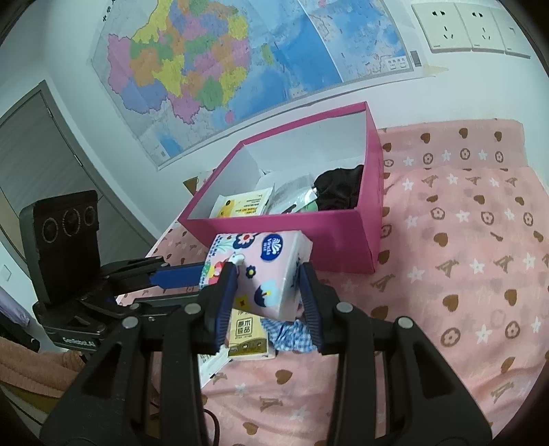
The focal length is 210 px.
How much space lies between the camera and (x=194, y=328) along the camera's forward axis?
68 millimetres

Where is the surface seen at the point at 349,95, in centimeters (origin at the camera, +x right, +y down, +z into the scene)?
(14.9, -21.4, 31.2)

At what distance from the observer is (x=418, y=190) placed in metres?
0.25

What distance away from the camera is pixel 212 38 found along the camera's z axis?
314 mm

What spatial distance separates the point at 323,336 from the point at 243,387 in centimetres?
19.0

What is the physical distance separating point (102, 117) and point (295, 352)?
117.4 centimetres

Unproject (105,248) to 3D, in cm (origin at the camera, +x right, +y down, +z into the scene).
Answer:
(-111.6, 23.4, 115.0)

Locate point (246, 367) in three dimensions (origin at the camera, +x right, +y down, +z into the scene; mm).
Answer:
(-22, 175, 196)

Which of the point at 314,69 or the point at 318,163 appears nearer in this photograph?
the point at 314,69

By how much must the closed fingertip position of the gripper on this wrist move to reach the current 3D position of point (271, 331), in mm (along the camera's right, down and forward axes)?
(5, 78, 56)

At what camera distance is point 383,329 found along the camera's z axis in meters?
0.06

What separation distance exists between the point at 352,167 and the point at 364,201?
0.705 ft

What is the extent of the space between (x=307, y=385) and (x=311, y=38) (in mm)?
474

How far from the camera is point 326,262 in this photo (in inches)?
9.07

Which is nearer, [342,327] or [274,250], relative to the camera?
[342,327]

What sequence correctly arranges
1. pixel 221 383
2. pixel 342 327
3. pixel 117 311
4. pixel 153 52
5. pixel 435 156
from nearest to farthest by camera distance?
pixel 342 327, pixel 117 311, pixel 221 383, pixel 435 156, pixel 153 52

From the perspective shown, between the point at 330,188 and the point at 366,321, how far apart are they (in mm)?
195

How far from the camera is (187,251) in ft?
1.49

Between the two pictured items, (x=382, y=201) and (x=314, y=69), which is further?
(x=314, y=69)

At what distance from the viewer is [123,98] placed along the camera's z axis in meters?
0.56

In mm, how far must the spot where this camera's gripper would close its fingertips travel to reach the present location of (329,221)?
77

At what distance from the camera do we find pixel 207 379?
0.656ft

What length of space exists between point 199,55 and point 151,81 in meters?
0.22

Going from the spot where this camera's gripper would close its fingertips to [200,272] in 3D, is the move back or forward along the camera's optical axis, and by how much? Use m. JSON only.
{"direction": "forward", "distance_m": 0.026}

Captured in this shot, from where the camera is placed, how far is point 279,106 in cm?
39.0

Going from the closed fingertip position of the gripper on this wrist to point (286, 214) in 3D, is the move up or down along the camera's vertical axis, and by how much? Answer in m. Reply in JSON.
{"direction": "up", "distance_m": 0.037}

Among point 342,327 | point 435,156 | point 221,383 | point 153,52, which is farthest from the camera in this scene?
point 153,52
